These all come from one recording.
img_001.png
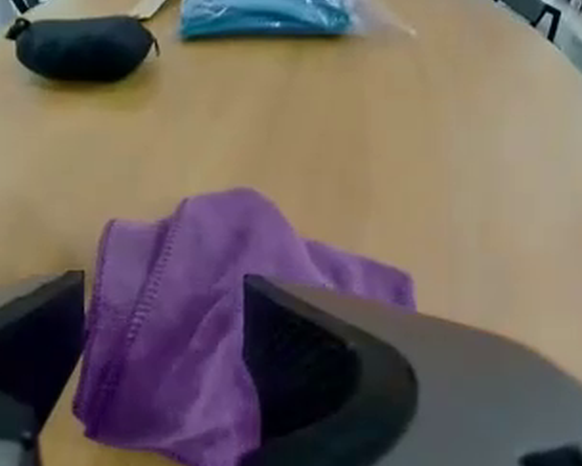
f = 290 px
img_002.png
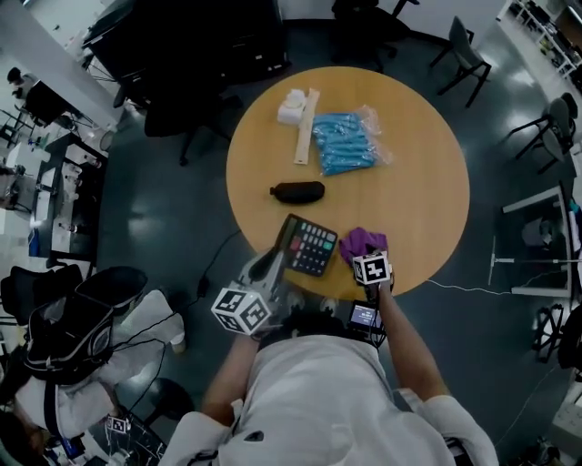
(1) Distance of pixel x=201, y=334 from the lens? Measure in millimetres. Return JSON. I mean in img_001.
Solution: {"answer_mm": 147}
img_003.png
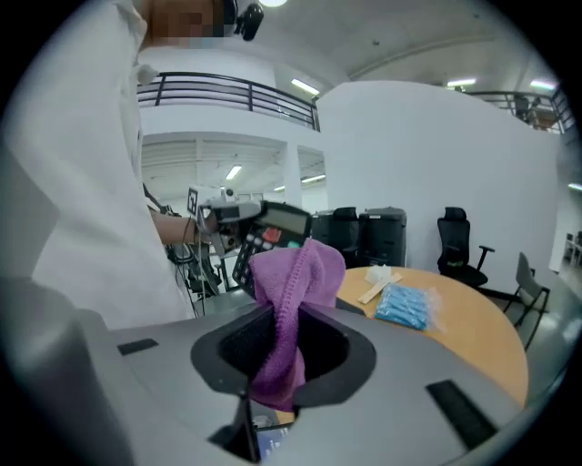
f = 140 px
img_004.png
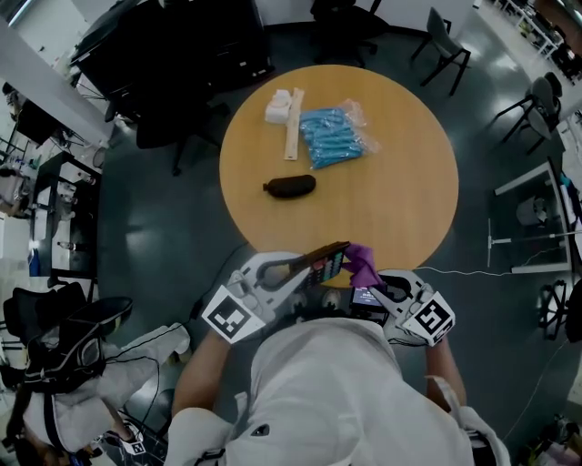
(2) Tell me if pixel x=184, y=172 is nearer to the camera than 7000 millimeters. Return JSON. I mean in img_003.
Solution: {"answer": true}
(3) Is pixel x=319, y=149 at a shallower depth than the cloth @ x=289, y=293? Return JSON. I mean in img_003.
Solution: {"answer": false}
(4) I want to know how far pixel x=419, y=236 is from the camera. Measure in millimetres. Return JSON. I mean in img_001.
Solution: {"answer_mm": 201}
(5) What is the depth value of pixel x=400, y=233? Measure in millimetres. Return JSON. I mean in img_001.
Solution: {"answer_mm": 199}
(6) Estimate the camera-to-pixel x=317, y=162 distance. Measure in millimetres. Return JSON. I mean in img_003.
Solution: {"answer_mm": 3981}
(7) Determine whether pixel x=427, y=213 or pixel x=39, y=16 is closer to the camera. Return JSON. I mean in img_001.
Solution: {"answer": "pixel x=427, y=213"}
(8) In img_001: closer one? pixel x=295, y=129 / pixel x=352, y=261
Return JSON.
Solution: {"answer": "pixel x=352, y=261"}
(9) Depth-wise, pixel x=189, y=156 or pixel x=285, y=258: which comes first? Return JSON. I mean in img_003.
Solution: {"answer": "pixel x=285, y=258"}
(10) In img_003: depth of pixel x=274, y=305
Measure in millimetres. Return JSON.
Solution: {"answer_mm": 93}
